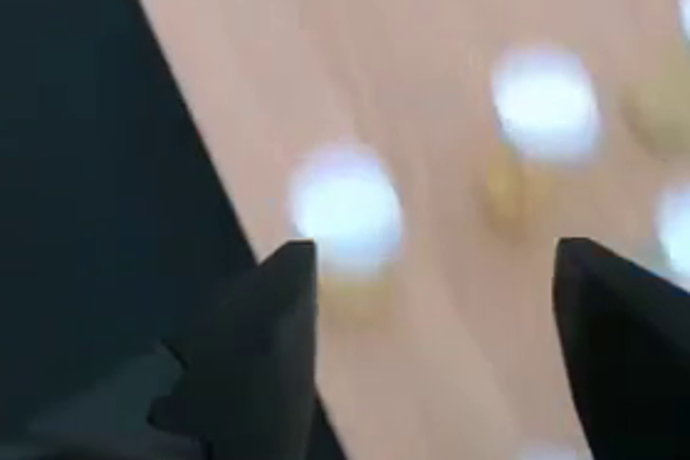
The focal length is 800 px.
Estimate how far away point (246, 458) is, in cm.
6.7
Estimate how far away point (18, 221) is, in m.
0.409
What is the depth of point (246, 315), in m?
0.080
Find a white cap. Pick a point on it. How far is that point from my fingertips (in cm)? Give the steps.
Where the fingertips would meet: at (435, 270), depth ≈ 10.9 cm
White cap: at (542, 90), depth ≈ 20.3 cm
Forward = object depth − fingertip depth = 20.3 − 10.9 = 9.4 cm
Right of the fingertips ≈ 3.6 cm
Down from the fingertips ≈ -3.0 cm
Total distance = √(forward² + right² + down²) = √(9.4² + 3.6² + (-3.0)²) = 10.5 cm
